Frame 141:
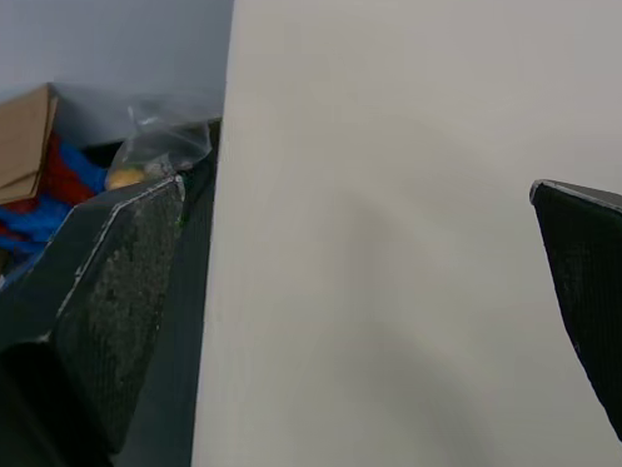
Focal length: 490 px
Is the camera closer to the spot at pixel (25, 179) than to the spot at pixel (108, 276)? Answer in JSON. {"answer": false}
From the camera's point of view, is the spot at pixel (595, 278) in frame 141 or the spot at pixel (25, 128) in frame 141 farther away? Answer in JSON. {"answer": "spot at pixel (25, 128) in frame 141"}
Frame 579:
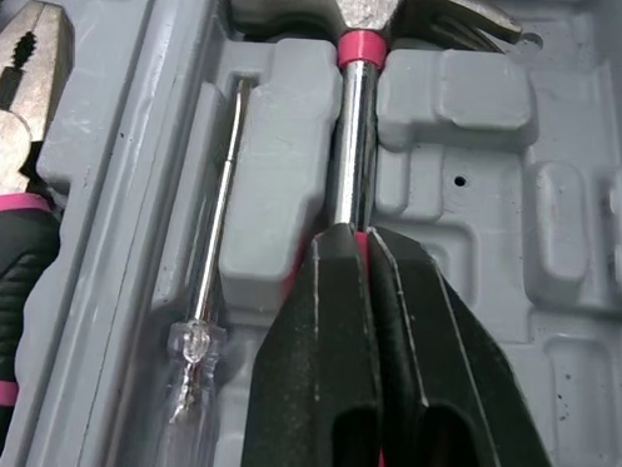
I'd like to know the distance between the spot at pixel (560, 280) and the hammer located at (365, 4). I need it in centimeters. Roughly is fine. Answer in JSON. {"answer_cm": 8}
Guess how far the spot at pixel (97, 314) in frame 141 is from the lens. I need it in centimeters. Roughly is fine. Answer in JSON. {"answer_cm": 6}
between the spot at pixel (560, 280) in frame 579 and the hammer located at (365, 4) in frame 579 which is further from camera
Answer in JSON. {"answer": "hammer located at (365, 4) in frame 579"}
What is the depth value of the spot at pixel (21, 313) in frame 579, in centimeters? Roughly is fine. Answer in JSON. {"answer_cm": 11}
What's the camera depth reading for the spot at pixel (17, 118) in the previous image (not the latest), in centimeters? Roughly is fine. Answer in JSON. {"answer_cm": 90}
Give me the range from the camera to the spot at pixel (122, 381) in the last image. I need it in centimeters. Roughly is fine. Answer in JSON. {"answer_cm": 10}
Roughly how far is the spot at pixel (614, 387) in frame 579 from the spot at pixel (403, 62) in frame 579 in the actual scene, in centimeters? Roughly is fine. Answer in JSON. {"answer_cm": 8}
